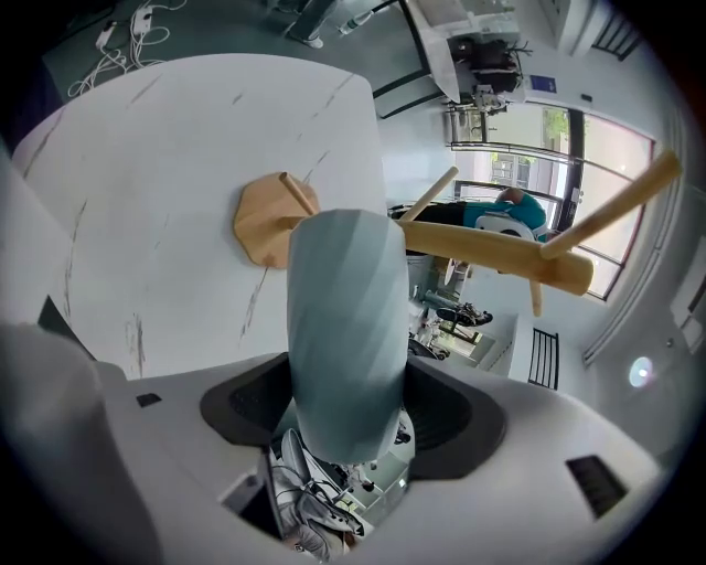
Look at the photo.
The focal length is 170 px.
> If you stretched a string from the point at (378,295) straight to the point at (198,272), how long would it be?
Roughly 26.9 cm in a straight line.
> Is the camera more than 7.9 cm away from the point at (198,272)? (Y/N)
Y
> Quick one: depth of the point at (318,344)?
I'd say 6.5 cm.
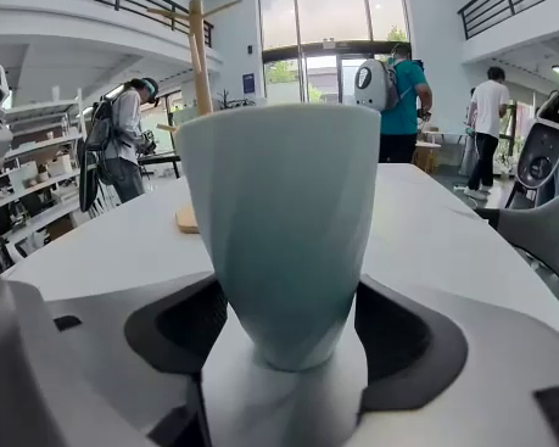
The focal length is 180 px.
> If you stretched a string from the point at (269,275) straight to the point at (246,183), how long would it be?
Roughly 2.8 cm in a straight line.
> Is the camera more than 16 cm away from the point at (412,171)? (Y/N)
Y
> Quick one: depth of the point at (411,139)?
I'd say 124.0 cm.
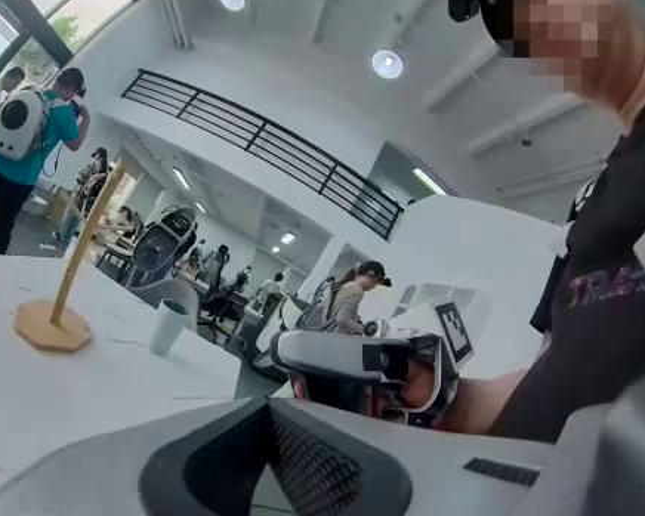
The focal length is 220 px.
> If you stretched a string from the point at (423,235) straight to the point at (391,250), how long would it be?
Roughly 65.1 cm in a straight line.
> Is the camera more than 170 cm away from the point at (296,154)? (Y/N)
Y
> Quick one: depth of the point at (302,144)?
I'd say 394.7 cm.
